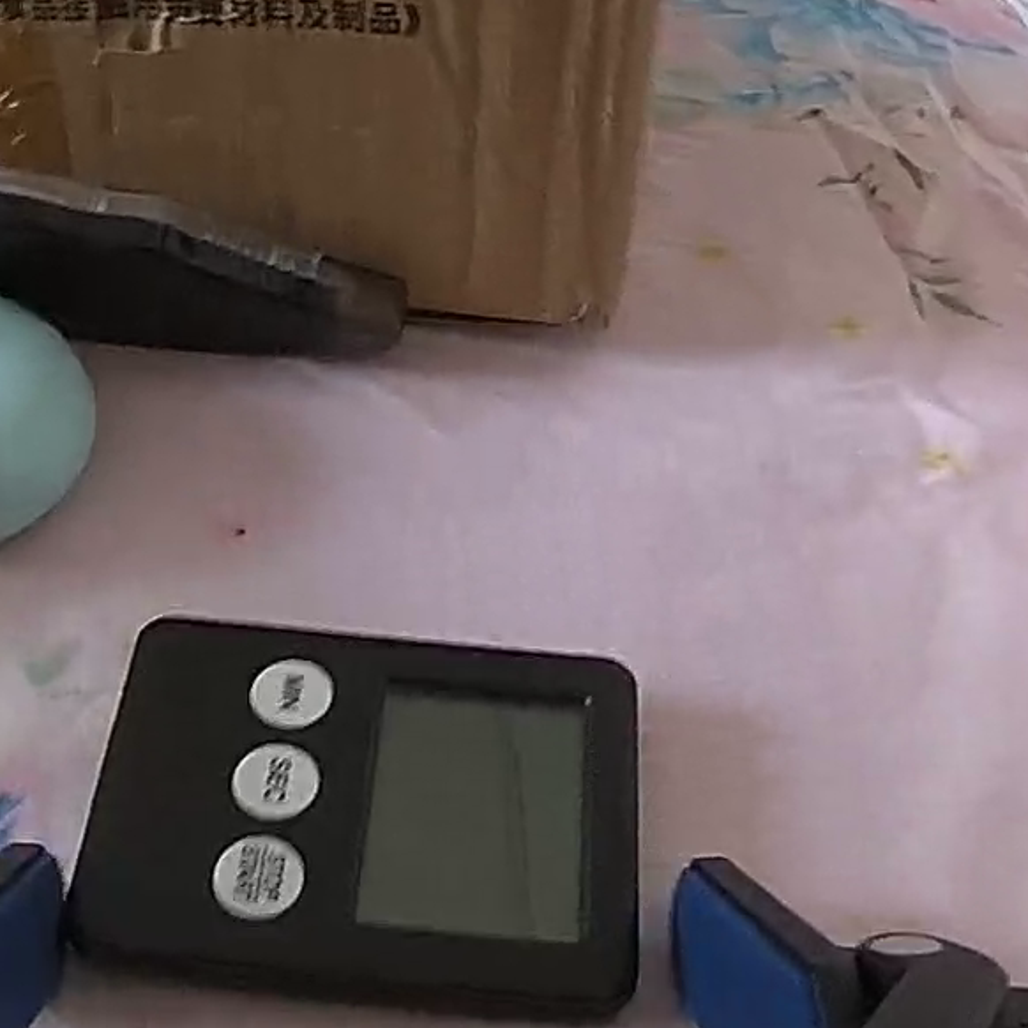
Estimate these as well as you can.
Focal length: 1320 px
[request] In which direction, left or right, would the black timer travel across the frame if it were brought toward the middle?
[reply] right
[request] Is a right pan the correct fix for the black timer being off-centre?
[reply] no
